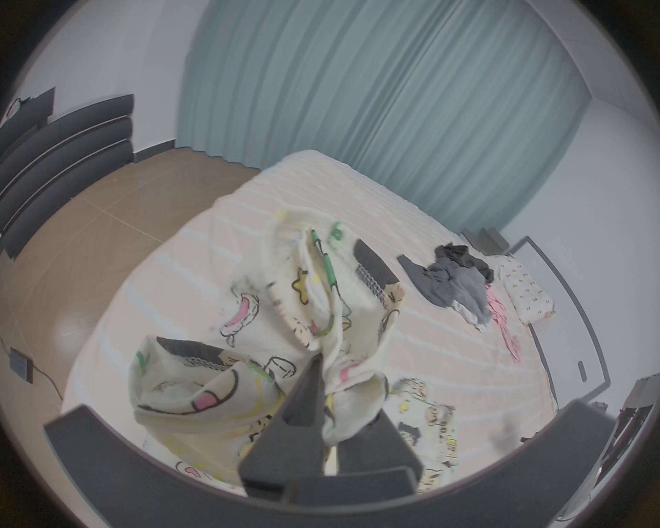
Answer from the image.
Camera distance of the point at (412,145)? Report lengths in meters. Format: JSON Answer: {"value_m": 1.115}
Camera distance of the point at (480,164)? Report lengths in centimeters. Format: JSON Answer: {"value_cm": 108.9}
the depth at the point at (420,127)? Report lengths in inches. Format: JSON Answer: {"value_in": 39.7}
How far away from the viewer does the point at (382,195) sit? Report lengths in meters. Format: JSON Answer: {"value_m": 0.949}
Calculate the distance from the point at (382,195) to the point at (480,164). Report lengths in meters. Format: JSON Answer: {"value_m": 1.076}
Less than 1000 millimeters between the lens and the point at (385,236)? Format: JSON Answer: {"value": true}
